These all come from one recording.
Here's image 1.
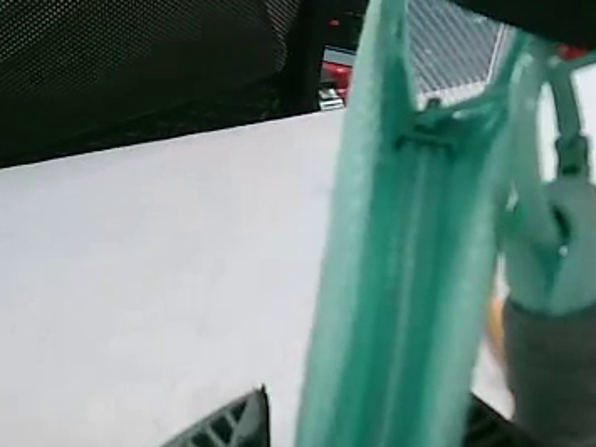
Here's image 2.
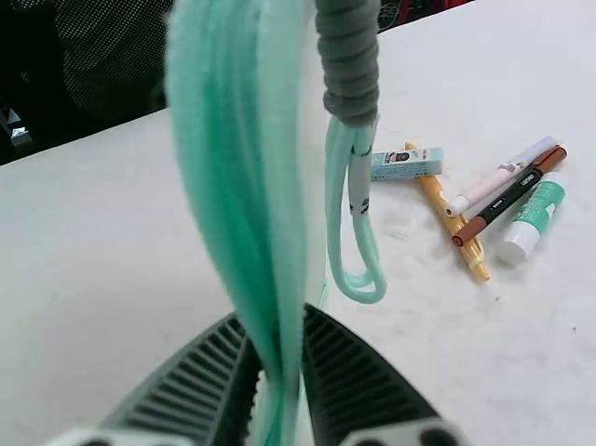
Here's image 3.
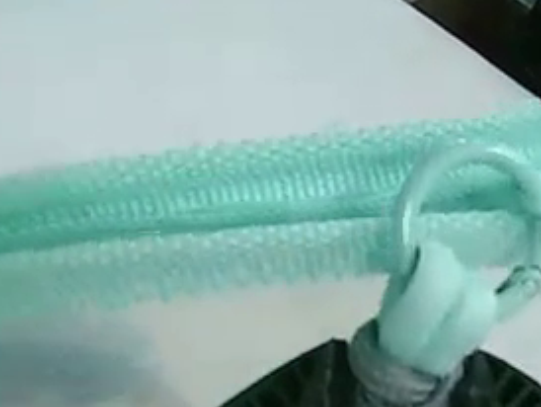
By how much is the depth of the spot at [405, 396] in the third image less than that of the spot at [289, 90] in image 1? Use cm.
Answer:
68.5 centimeters
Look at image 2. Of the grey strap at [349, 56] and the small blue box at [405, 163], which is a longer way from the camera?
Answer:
the small blue box
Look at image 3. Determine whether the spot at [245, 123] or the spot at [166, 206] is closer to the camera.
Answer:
the spot at [166, 206]
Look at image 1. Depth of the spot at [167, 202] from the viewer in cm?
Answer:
45.2 centimeters
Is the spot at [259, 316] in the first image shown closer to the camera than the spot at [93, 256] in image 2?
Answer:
no
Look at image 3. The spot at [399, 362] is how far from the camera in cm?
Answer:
12.3 centimeters
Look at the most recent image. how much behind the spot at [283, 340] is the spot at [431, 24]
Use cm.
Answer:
15.8 centimeters
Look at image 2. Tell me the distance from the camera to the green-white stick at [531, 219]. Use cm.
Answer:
27.0 centimeters
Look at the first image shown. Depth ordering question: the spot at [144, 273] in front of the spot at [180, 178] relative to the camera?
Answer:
yes
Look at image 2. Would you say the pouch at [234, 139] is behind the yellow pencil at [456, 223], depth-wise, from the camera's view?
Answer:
no
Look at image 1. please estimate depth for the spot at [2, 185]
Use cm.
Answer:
46.2 centimeters
